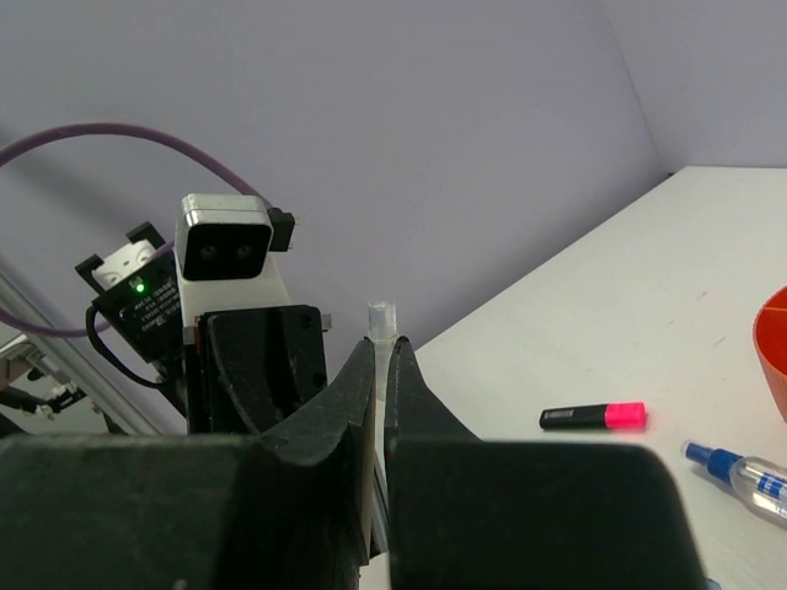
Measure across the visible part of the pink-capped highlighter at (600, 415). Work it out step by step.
True size: about 10.5 cm
Edge pixels: (540, 416), (646, 415)
Size in the image = sqrt((646 - 540)^2 + (416 - 415)^2) = 106 px
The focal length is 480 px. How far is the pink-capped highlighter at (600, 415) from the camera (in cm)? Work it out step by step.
Depth = focal length * true size / size in the image = 480 * 10.5 / 106 = 47.5 cm
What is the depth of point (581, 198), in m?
0.877
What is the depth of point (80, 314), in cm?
70.1
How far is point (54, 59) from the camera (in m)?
0.621
